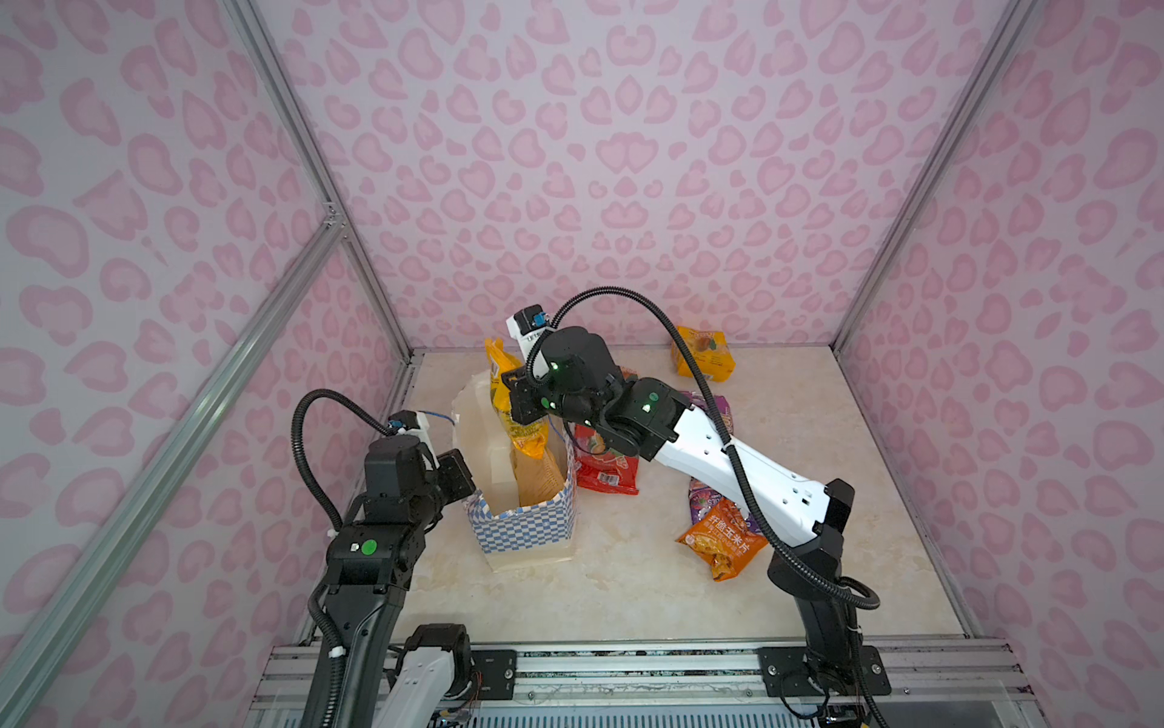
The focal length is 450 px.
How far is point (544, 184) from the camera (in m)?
0.929
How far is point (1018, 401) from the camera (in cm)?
75.9
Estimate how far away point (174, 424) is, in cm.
59.9
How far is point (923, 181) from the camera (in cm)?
90.4
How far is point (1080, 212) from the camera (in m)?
0.655
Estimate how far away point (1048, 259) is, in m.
0.701
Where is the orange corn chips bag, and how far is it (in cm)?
(723, 537), 85.1 cm
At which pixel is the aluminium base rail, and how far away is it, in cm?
(734, 684), 74.5 cm
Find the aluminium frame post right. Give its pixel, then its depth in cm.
(1018, 12), 70.0 cm
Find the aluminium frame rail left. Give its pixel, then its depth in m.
(247, 16), 0.684 m
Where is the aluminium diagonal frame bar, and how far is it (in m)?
(152, 494), 0.532 m
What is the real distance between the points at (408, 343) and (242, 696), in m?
0.802
